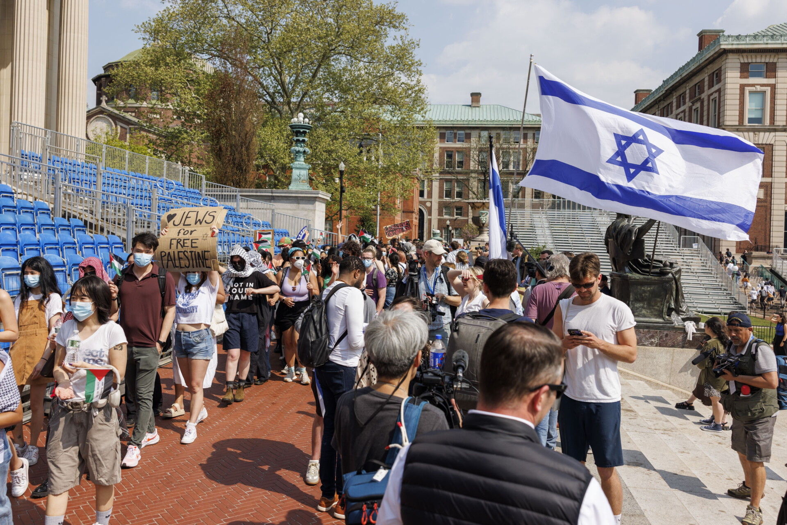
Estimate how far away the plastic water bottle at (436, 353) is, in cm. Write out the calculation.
Endpoints: (440, 334), (435, 368)
Physical span: about 23.7 cm
Apparent span = sqrt((440 - 435)^2 + (368 - 334)^2) = 34 px
Focal length: about 590 px
Depth = focal length * physical span / apparent span = 590 * 23.7 / 34 = 411.3 cm
